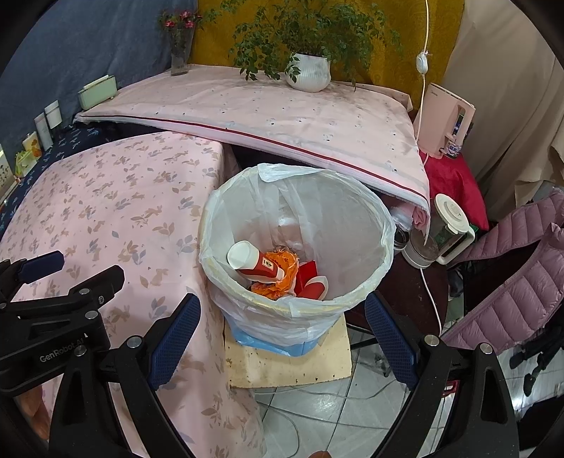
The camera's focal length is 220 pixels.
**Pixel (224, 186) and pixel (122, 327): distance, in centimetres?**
23

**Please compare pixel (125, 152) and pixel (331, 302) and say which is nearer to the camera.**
pixel (331, 302)

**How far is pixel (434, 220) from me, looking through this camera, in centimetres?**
50

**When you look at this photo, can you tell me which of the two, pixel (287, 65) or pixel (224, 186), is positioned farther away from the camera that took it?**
pixel (287, 65)

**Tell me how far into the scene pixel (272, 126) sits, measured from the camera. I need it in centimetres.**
42

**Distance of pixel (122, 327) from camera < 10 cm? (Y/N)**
N

